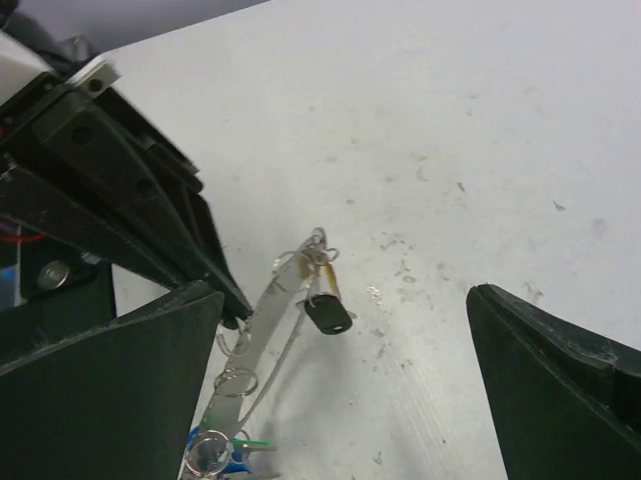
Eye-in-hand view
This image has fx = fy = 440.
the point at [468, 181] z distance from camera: 42.3cm
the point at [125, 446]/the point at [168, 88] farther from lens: The point at [168, 88]
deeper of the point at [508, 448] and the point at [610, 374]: The point at [508, 448]
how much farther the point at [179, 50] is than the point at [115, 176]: 40.1cm
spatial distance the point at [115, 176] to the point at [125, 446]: 12.5cm
